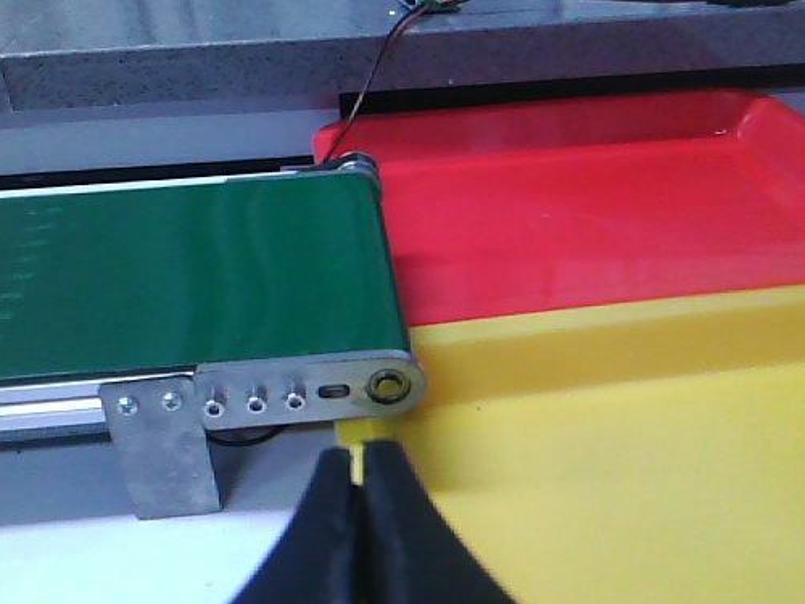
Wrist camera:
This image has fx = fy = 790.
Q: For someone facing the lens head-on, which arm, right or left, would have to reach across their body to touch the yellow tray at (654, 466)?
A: right
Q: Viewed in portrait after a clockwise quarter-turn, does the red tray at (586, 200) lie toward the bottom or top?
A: bottom
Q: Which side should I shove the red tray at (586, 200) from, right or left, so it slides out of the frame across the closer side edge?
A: left
